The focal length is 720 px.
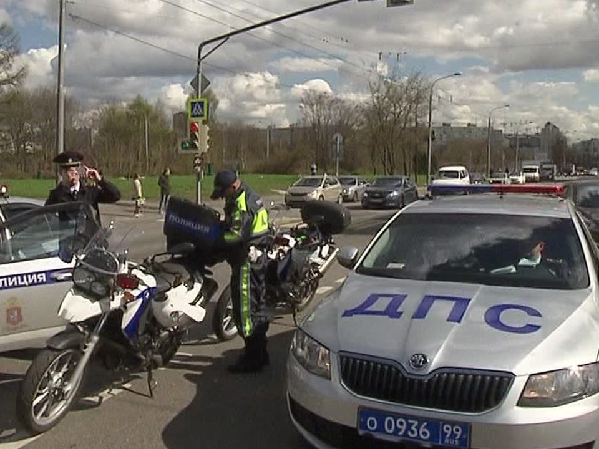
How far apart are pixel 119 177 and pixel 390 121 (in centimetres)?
2552

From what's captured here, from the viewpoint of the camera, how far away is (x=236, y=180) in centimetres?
596

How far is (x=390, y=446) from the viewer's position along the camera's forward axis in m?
3.68

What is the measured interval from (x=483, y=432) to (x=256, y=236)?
288 centimetres

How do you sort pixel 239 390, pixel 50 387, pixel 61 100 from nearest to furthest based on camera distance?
pixel 50 387 < pixel 239 390 < pixel 61 100

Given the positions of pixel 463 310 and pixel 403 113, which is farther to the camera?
pixel 403 113

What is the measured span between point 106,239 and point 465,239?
255 centimetres

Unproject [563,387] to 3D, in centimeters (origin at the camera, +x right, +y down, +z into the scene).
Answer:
(123, 76, 362)

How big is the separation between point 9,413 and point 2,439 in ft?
1.62

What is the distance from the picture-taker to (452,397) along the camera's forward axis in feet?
11.6

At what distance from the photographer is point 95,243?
4.99 meters

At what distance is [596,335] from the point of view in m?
3.95

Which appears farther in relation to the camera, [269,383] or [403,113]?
[403,113]

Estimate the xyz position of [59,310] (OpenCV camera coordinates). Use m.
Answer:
(-1.56, 0.56, 4.55)

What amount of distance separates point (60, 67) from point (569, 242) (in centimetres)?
1912

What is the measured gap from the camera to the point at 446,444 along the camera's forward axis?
11.5 feet

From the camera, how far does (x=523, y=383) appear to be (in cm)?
355

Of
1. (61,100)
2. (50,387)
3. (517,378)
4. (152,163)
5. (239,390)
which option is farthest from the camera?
(152,163)

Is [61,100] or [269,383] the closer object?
[269,383]

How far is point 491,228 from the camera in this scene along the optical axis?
17.3 ft

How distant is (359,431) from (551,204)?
3.00 metres

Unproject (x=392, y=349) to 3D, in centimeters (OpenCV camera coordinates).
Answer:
(45, 62, 371)

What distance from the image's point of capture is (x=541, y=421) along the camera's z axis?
11.5 ft
